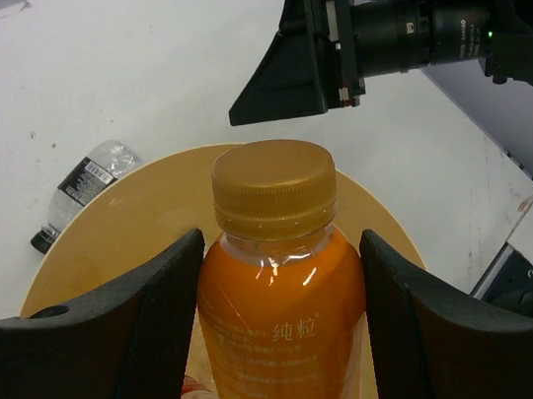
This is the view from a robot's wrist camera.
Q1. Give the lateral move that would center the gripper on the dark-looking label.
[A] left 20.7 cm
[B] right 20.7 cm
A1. A

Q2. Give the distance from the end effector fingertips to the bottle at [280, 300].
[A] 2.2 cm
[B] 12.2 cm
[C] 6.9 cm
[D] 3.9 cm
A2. D

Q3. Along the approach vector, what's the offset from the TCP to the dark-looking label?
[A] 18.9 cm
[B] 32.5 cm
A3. A

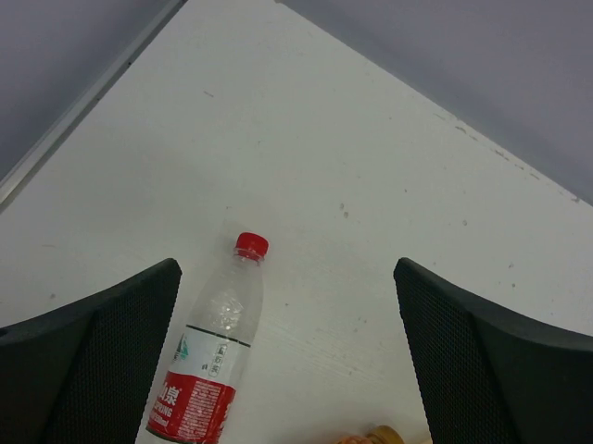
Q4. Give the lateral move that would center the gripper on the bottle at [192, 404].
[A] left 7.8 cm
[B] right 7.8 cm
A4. A

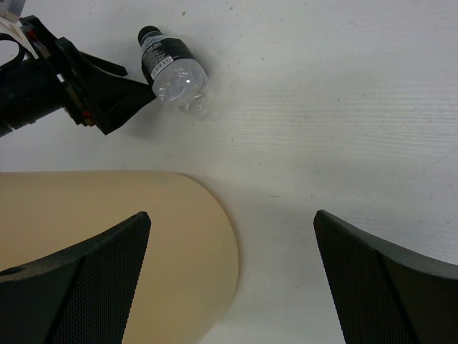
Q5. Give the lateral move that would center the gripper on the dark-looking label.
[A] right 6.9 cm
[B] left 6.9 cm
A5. B

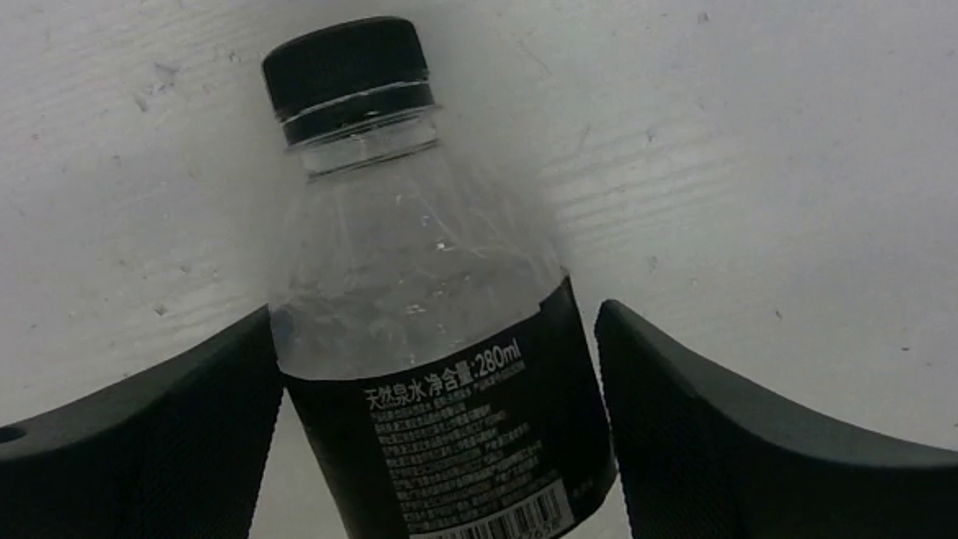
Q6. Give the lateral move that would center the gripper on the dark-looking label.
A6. Right 0.7 cm.

